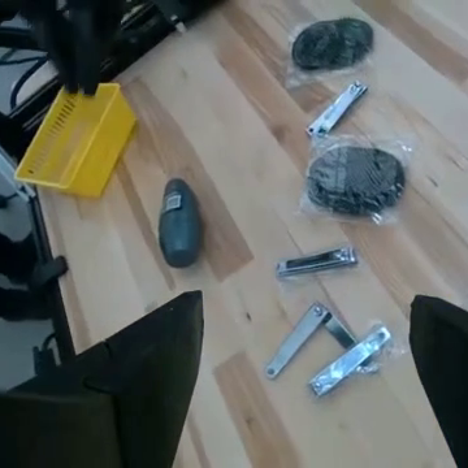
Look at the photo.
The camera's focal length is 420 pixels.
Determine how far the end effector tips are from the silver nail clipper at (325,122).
Roughly 0.371 m
